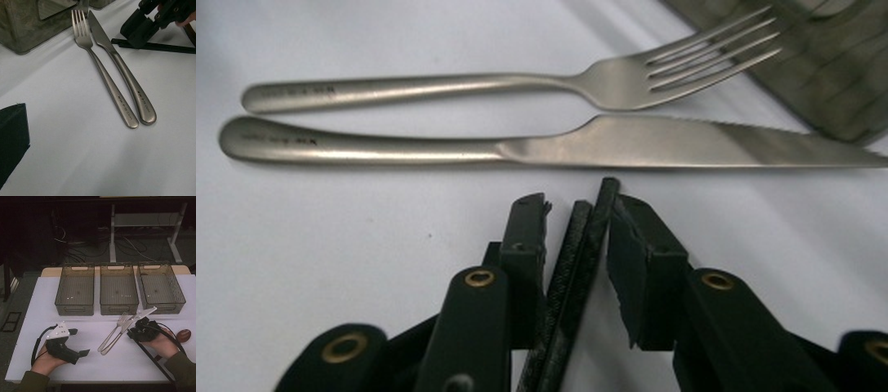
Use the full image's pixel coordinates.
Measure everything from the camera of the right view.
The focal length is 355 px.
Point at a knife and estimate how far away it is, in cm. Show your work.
Pixel: (562, 147)
Endpoints: (219, 141), (834, 141)
Apparent size = 834 - 219 = 615 px
Actual size ~ 21.5 cm
Distance = focal length * actual size / apparent size = 355 * 21.5 / 615 = 12.4 cm
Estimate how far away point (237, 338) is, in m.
0.112
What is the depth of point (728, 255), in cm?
11.2
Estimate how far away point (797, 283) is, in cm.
10.8
